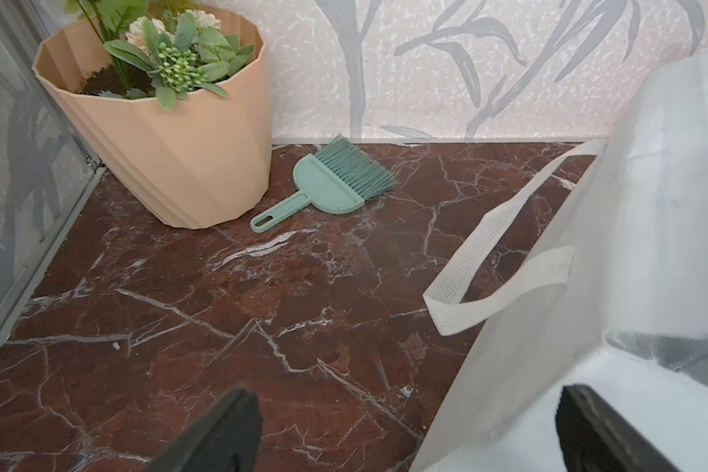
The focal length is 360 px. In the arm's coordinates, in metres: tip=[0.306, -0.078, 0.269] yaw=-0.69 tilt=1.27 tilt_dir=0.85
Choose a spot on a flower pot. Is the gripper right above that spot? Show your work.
Flower pot: pixel (189, 156)
Spot straight below the gripper: below the picture
Gap right in the picture ~ -0.197 m
Gap up in the picture ~ 0.245 m
Picture right, in the arm's axes = (cos(yaw), sin(yaw)) = (cos(-0.69), sin(-0.69)) = (0.771, -0.637)
Picture up, in the arm's axes = (-sin(yaw), cos(yaw)) = (0.637, 0.771)
Move = gap right * picture right + gap up * picture up = -0.197 * (0.771, -0.637) + 0.245 * (0.637, 0.771) = (0.004, 0.314) m
Target = tip + move = (0.306, -0.078) + (0.004, 0.314) = (0.310, 0.236) m
Distance to move = sqrt(0.004**2 + 0.314**2) = 0.314 m
Lined up (within 0.02 m)? 0.314 >= 0.02, so no
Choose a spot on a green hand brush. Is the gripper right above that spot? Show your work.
Green hand brush: pixel (340, 176)
Spot straight below the gripper: below the picture
Gap right in the picture ~ -0.071 m
Gap up in the picture ~ 0.359 m
Picture right, in the arm's axes = (cos(yaw), sin(yaw)) = (cos(-0.69), sin(-0.69)) = (0.771, -0.637)
Picture up, in the arm's axes = (-sin(yaw), cos(yaw)) = (0.637, 0.771)
Move = gap right * picture right + gap up * picture up = -0.071 * (0.771, -0.637) + 0.359 * (0.637, 0.771) = (0.174, 0.322) m
Target = tip + move = (0.306, -0.078) + (0.174, 0.322) = (0.480, 0.244) m
Distance to move = sqrt(0.174**2 + 0.322**2) = 0.366 m
Lined up (within 0.02 m)? 0.366 >= 0.02, so no
